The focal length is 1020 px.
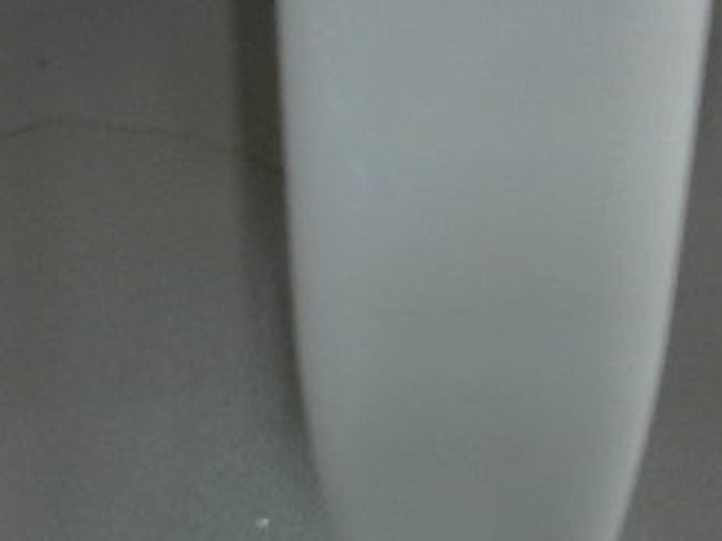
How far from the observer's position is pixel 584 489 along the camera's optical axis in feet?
0.583

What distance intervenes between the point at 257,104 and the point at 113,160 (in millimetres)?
27

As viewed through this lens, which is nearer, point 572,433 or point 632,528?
point 572,433

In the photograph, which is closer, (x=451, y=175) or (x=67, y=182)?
(x=451, y=175)

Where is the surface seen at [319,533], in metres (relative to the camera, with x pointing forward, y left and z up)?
(0.217, 0.009, -0.056)

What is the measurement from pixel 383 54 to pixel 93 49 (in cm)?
4.9

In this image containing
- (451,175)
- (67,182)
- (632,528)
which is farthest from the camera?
(632,528)

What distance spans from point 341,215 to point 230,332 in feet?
0.142

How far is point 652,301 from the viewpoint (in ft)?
0.582

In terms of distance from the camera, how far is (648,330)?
0.586ft

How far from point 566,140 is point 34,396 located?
111 mm

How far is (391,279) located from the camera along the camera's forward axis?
161 millimetres

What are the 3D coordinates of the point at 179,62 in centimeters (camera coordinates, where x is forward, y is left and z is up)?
(16.8, 3.0, 3.4)

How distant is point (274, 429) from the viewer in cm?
20.4

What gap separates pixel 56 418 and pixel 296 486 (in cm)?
5.0

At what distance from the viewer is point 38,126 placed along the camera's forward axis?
172 mm

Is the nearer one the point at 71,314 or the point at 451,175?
the point at 451,175

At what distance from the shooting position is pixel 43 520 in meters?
0.210

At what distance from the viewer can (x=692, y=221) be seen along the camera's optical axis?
188 mm

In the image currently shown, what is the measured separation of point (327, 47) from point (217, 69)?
0.025 metres

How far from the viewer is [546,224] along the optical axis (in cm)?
15.9

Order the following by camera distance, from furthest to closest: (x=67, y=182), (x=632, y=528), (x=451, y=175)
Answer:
1. (x=632, y=528)
2. (x=67, y=182)
3. (x=451, y=175)

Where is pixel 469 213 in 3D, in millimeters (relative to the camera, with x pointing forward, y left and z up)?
(157, -17, 9)
